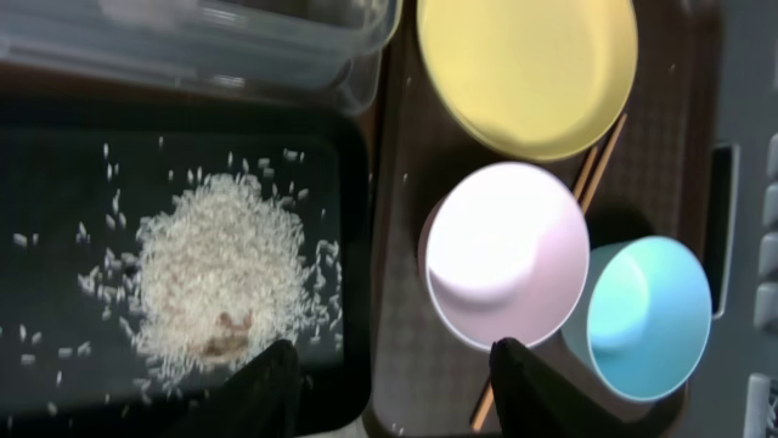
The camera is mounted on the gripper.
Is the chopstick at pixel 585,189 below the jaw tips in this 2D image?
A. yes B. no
B.
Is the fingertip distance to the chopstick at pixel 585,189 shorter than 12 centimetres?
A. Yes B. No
B.
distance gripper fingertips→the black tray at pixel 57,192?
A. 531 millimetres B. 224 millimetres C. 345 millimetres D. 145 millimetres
B.
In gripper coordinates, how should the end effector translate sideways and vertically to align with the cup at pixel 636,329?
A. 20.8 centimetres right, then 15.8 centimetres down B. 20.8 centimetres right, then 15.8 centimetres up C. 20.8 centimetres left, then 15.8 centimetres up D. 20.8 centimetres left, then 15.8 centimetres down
A.
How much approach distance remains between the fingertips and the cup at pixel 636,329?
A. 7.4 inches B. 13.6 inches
A.
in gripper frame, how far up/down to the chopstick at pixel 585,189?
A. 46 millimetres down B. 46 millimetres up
A.
